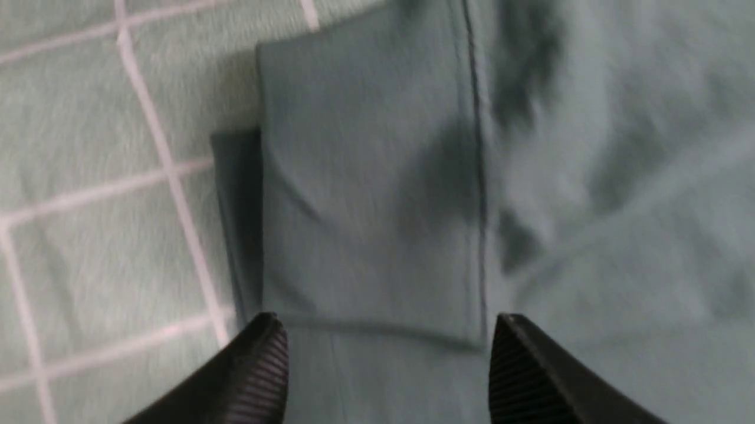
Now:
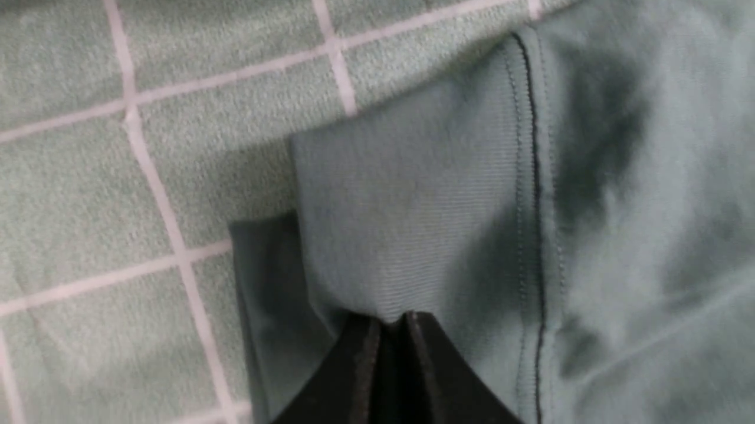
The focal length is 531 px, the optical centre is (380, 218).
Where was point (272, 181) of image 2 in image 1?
[252, 96]
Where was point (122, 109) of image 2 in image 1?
[115, 31]
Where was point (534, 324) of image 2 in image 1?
[476, 221]
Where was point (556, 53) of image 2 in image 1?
out of view
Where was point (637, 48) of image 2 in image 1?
out of view
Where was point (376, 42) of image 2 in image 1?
out of view
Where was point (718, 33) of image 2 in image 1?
out of view
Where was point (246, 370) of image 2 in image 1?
[232, 260]
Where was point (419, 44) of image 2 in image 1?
out of view
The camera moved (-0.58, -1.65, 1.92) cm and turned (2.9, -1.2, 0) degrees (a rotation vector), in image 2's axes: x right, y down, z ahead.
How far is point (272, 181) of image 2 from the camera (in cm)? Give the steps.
In image 1: (252, 96)
Lens distortion: small
Corrected for the turn = (252, 96) rotated by (-2.9, 1.2, 0) degrees = (265, 125)
Parallax in y = 125 - 181 = -56 px
Pixels from centre = 125 - 218 = -93 px
Depth = (focal length * move down - pixels from centre * move ahead) / parallax = (531 * (-1.65) - (-93) * 1.92) / (-56) = (-876.15 - (-178.56)) / (-56) = -697.59 / (-56) = 12.5 cm
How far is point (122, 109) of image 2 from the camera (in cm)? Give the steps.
In image 1: (115, 31)
Lens distortion: small
Corrected for the turn = (115, 31) rotated by (-2.9, 1.2, 0) degrees = (133, 62)
Parallax in y = 62 - 109 = -47 px
Pixels from centre = 62 - 218 = -156 px
Depth = (focal length * move down - pixels from centre * move ahead) / parallax = (531 * (-1.65) - (-156) * 1.92) / (-47) = (-876.15 - (-299.52)) / (-47) = -576.63 / (-47) = 12.3 cm
